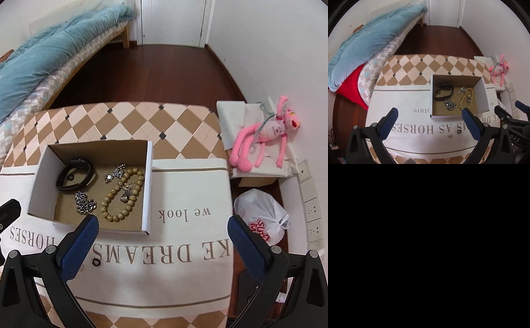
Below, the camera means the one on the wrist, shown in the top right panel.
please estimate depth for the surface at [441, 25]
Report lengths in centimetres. Roughly 167.9 cm from the viewpoint.
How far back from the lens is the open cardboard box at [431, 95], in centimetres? The depth is 19.7 cm.
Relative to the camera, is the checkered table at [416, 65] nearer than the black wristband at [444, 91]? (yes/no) no
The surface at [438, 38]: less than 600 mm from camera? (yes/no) no
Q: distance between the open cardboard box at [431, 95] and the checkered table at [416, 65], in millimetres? I'd say 197 mm.
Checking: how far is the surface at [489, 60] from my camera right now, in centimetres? The camera is 67.8 cm from the surface at [489, 60].
